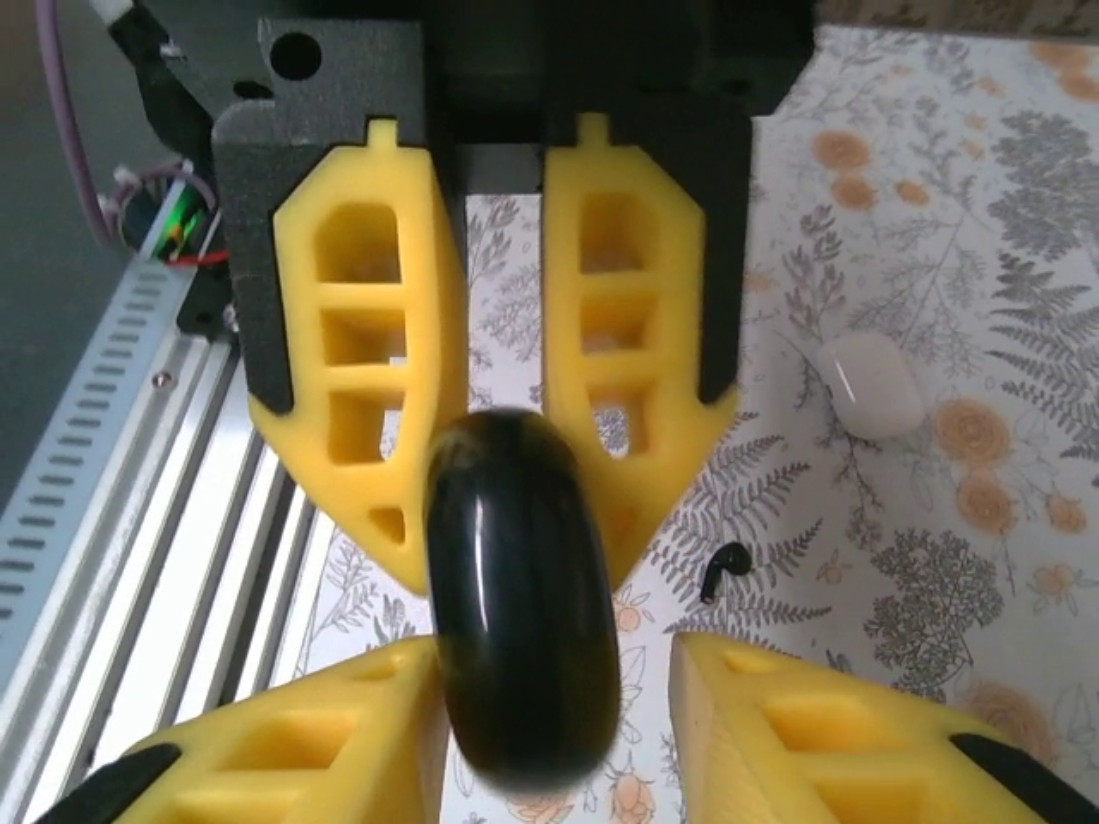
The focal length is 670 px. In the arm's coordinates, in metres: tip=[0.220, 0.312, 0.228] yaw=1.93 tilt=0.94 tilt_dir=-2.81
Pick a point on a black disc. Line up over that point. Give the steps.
Black disc: at (521, 601)
Spot straight below the gripper: (563, 666)
Gap right in the picture: about -0.005 m
Gap up in the picture: about 0.003 m
Picture right, in the arm's axes = (cos(yaw), sin(yaw)) = (cos(1.93), sin(1.93)) = (-0.352, 0.936)
Picture up, in the arm's axes = (-sin(yaw), cos(yaw)) = (-0.936, -0.352)
Move = gap right * picture right + gap up * picture up = -0.005 * (-0.352, 0.936) + 0.003 * (-0.936, -0.352) = (-0.001, -0.006) m
Goal = tip + move = (0.220, 0.312) + (-0.001, -0.006) = (0.219, 0.306) m
Distance to move = sqrt((-0.001)^2 + (-0.006)^2) = 0.006 m
Lined up before moving (within 0.02 m)? 0.006 < 0.02, so yes
